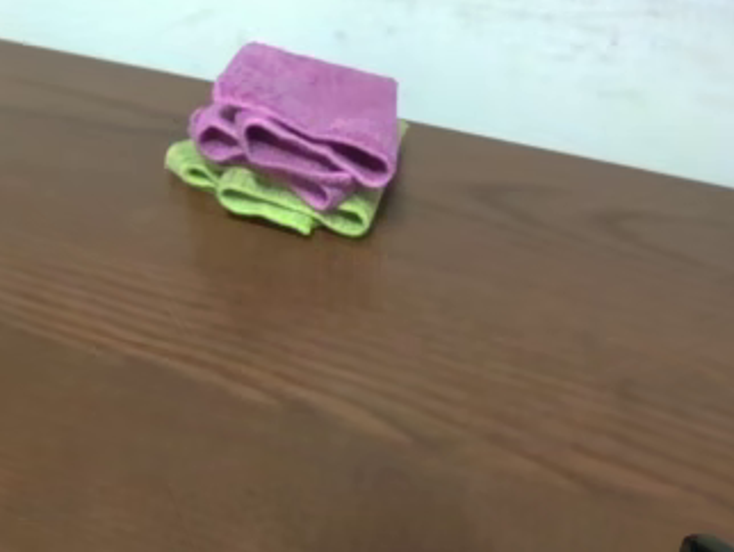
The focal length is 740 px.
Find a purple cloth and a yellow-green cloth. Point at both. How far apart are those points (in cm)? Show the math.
Purple cloth: at (302, 124), depth: about 41.8 cm
Yellow-green cloth: at (256, 197), depth: about 44.2 cm
Gap in the image plane: about 4.7 cm
Depth gap = 44.2 - 41.8 = 2.4 cm
Straight-line distance = sqrt(gap in the image plane^2 + depth gap^2) = sqrt(4.7^2 + 2.4^2) = 5.3 cm
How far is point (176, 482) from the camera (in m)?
0.300
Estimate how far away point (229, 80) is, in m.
0.429
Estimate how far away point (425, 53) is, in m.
0.620
